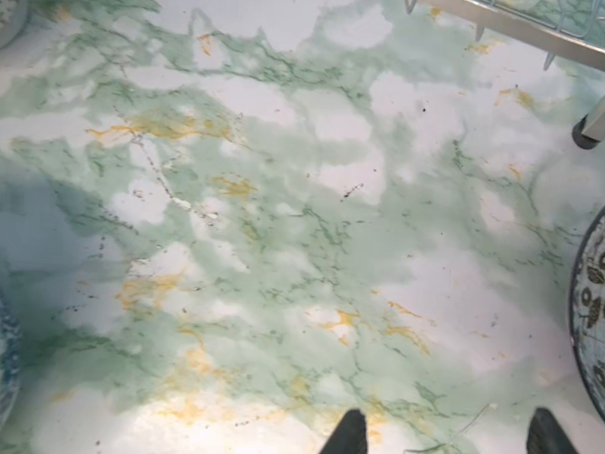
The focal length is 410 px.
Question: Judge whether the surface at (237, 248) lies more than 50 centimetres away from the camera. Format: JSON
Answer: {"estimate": false}

